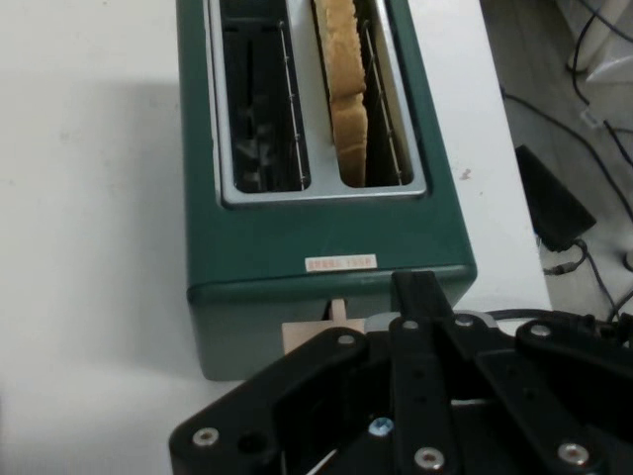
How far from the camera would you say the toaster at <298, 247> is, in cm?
25.3 centimetres

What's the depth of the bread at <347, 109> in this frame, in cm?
26.7 centimetres

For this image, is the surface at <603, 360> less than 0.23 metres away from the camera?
Yes

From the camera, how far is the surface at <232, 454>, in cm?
10.4 centimetres

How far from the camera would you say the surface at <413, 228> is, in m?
0.264 metres

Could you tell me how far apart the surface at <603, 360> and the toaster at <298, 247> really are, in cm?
14.2 centimetres

